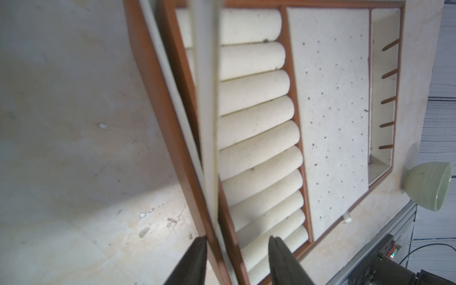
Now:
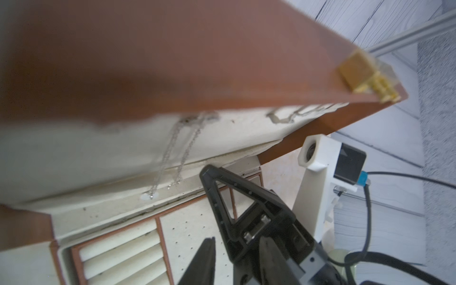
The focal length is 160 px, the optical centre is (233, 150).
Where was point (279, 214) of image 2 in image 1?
moved
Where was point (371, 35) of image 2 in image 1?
out of view
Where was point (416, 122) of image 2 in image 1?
out of view
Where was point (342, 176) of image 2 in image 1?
moved
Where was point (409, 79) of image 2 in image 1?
out of view
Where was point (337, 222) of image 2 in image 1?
[420, 141]
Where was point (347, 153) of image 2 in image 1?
moved
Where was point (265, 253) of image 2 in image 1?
on the gripper
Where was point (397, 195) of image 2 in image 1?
out of view
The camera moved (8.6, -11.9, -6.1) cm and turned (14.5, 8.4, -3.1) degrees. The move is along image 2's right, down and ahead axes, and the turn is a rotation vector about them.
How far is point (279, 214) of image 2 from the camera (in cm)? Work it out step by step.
In image 1: it moved, so can't triangulate
Depth by eye ≈ 12.2 cm
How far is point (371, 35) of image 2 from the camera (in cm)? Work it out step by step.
In image 1: out of view, so can't triangulate
Depth by eye ≈ 44.6 cm
